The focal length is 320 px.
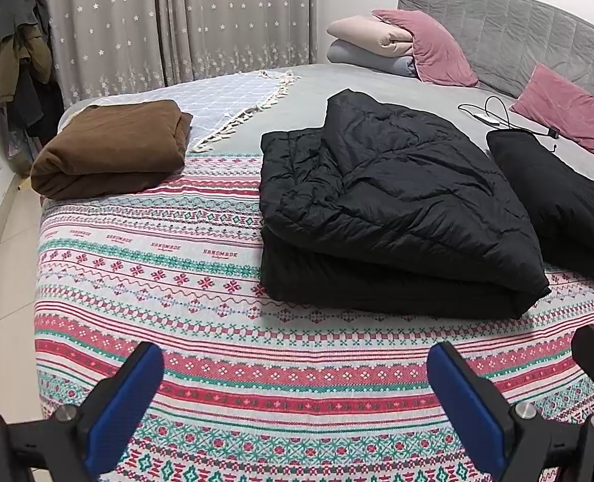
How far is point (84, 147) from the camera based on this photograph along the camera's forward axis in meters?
0.410

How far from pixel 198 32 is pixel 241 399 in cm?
248.2

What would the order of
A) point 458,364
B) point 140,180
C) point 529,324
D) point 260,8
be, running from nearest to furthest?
point 458,364 → point 529,324 → point 140,180 → point 260,8

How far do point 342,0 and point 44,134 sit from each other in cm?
254.4

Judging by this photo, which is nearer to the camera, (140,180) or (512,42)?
(140,180)

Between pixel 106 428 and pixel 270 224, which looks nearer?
pixel 106 428

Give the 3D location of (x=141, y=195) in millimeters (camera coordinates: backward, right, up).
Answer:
(-433, -236, 72)

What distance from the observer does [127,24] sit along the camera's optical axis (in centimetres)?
156.5

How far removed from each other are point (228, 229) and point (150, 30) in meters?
2.221

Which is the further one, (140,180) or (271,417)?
(140,180)

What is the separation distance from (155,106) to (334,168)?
0.497m

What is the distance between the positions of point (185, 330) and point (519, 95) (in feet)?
6.136

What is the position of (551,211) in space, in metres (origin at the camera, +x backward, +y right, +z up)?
(-0.303, 0.326, 0.043)

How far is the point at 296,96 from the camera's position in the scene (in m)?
0.957

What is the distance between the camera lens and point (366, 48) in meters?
1.482

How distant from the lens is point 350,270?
244 mm

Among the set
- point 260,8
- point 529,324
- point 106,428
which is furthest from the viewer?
point 260,8

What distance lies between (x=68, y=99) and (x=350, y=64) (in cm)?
191.1

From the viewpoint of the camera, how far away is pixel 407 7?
164.0 centimetres

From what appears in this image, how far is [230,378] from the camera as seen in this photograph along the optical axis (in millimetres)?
221

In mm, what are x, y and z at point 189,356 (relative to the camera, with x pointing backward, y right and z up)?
(-233, -87, -93)

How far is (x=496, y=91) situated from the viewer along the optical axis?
1.371 metres

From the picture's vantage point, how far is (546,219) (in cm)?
31.1
